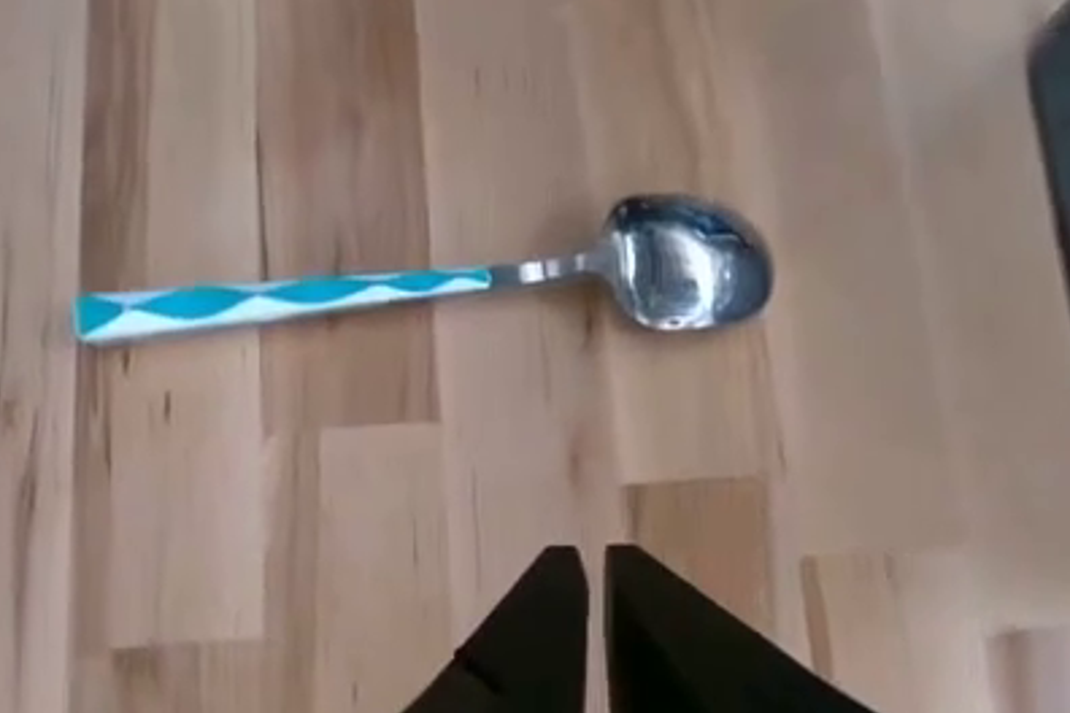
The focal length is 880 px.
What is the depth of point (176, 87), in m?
0.233
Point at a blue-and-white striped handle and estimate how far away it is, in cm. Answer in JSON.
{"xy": [222, 306], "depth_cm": 21.2}
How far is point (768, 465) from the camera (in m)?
0.229
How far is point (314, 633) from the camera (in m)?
0.208
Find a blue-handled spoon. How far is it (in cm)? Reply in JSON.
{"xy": [679, 260], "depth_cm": 23.1}
